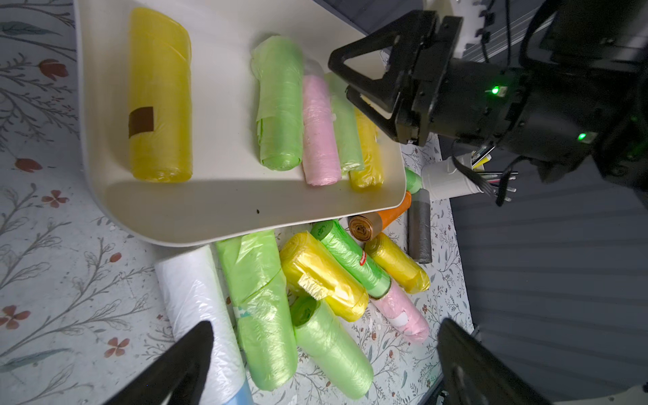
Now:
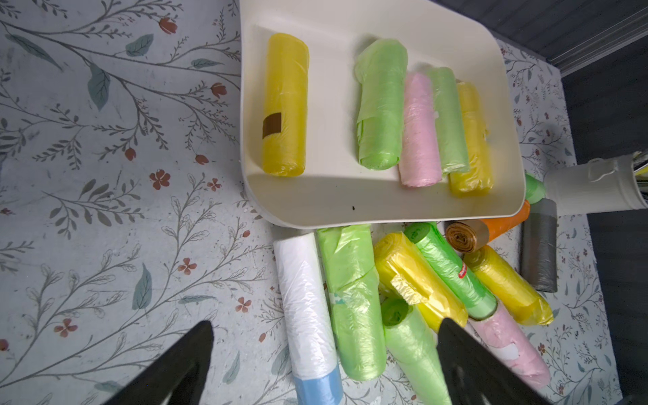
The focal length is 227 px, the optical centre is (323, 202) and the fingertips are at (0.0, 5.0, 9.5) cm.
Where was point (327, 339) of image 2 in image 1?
[231, 359]
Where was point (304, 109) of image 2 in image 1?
[187, 104]
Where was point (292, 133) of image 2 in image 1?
[171, 132]
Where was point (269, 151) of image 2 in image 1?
[140, 153]
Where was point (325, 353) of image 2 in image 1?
[229, 375]
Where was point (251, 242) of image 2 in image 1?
[124, 266]
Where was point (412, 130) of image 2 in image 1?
[312, 131]
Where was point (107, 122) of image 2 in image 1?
out of view
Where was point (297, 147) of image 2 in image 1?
[178, 149]
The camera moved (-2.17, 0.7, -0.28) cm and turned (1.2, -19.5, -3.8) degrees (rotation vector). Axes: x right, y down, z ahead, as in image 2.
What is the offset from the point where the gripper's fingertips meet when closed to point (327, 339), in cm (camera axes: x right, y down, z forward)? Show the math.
Match in image 1: (231, 359)
Lens distortion: small
With the camera's turn undone = (231, 359) rotated by (-1.2, 19.5, 3.8) degrees = (303, 350)
Parallax in x = 303 - 327 = -24 px
Pixels from centre = 303 - 323 = -20 px
Depth = (focal length · move right - pixels from centre · move ahead) / parallax = (227 · (-2.17) - (-20) · (-0.28)) / (-24) = (-492.59 - 5.6) / (-24) = -498.19 / (-24) = 20.8 cm
Right of the camera ≈ 0.4 cm
Down from the camera ≈ 11.8 cm
Offset = (right, down, depth) - fingertips = (0.4, 11.8, 20.8) - (0.0, 5.0, 9.5) = (0.4, 6.8, 11.3) cm
Would closing now pinch that exact spot? no
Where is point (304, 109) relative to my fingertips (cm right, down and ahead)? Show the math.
Match in image 1: (187, 104)
Lens distortion: small
With the camera's turn undone = (187, 104) rotated by (-1.2, 19.5, 3.8) degrees = (283, 116)
Parallax in x = 283 - 304 = -21 px
Pixels from centre = 283 - 323 = -40 px
Depth = (focal length · move right - pixels from centre · move ahead) / parallax = (227 · (-2.17) - (-40) · (-0.28)) / (-21) = (-492.59 - 11.2) / (-21) = -503.79 / (-21) = 24.0 cm
Right of the camera ≈ -2.0 cm
Down from the camera ≈ -9.2 cm
Offset = (right, down, depth) - fingertips = (-2.0, -9.2, 24.0) - (0.0, 5.0, 9.5) = (-2.0, -14.2, 14.5) cm
Would closing now pinch that exact spot? no
